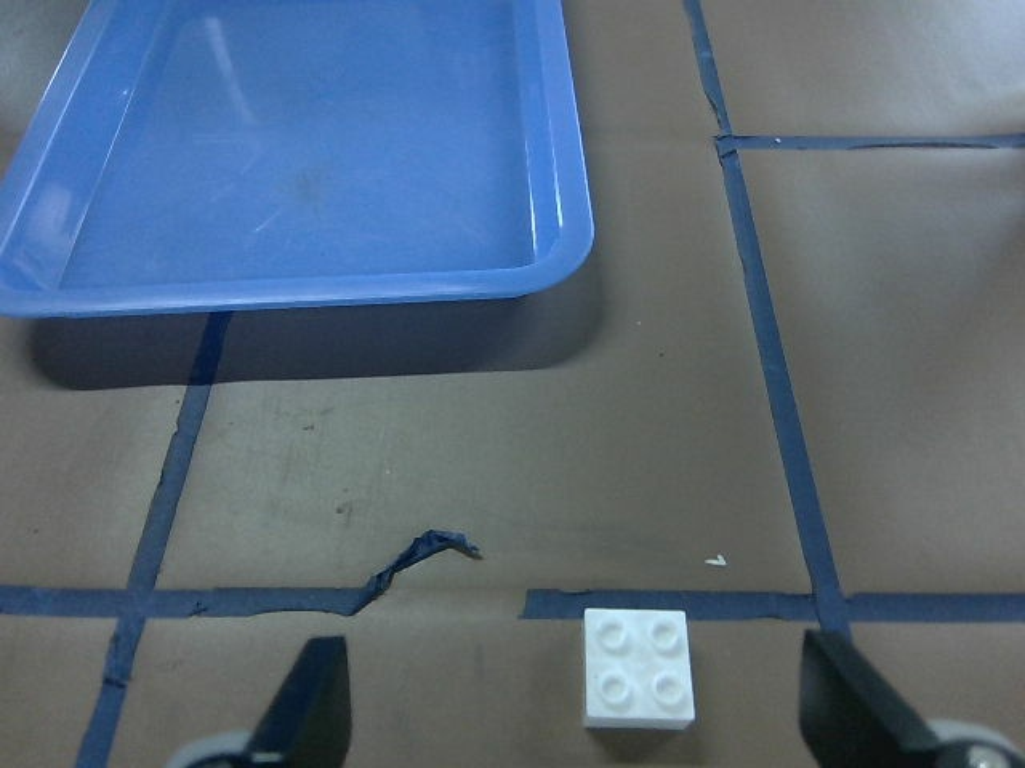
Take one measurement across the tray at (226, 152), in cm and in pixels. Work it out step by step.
Real size ~ 26.4 cm
Opposite edges: (15, 158), (582, 158)
Apparent size = 582 - 15 = 567 px
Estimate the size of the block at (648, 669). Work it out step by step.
Real size ~ 3.1 cm
Opposite edges: (585, 669), (689, 669)
Apparent size = 689 - 585 = 104 px
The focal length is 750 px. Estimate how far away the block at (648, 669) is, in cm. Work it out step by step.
Depth = focal length * real size / apparent size = 750 * 3.1 / 104 = 22.4 cm
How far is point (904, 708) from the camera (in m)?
0.116
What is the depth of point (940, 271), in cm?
33.8
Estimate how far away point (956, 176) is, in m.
0.372
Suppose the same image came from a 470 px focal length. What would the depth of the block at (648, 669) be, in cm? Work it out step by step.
Depth = focal length * real size / apparent size = 470 * 3.1 / 104 = 14.0 cm
